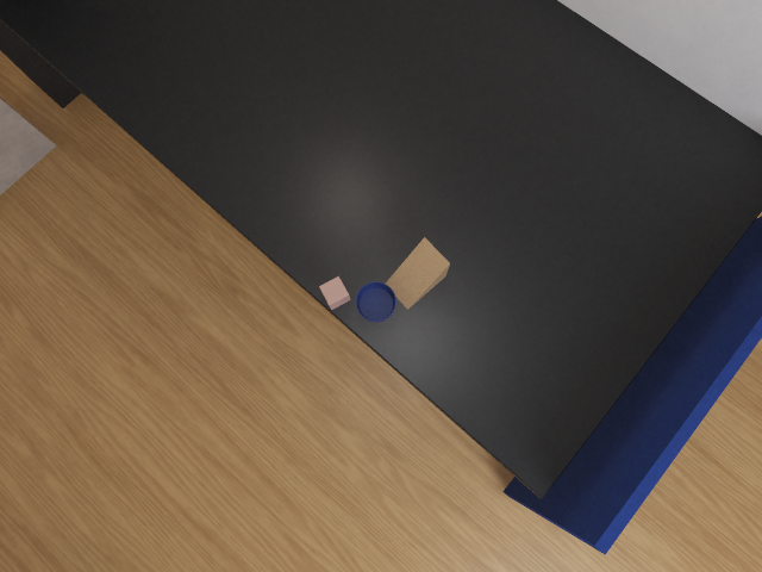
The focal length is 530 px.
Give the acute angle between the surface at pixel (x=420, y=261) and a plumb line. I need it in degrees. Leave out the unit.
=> 50
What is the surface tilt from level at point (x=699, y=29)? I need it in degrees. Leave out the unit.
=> 90
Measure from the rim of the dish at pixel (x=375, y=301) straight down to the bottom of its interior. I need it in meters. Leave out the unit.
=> 0.024
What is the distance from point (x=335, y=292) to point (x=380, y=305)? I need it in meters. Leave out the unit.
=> 0.097
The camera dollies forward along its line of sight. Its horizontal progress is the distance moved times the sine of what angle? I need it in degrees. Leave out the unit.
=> 15
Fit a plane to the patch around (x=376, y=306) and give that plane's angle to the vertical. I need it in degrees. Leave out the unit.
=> 90
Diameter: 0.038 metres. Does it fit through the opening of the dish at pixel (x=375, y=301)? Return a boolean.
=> True
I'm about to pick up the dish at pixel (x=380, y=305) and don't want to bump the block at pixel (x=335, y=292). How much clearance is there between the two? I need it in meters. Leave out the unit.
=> 0.012
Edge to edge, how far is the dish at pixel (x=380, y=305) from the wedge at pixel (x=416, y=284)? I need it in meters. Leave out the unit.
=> 0.007
